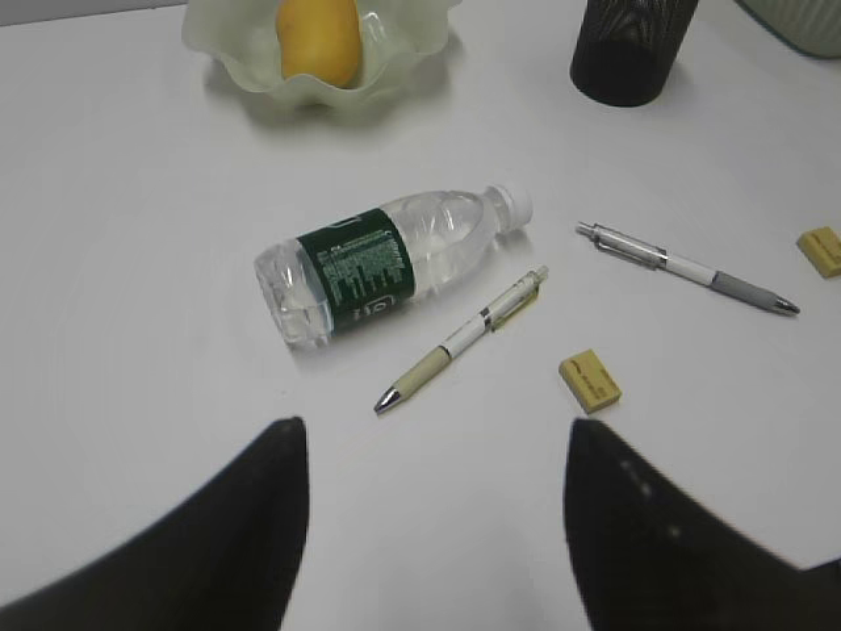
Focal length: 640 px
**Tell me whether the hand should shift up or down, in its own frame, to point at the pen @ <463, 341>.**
Down.

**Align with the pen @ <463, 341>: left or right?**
Right.

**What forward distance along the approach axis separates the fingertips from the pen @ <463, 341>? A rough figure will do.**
10 inches.

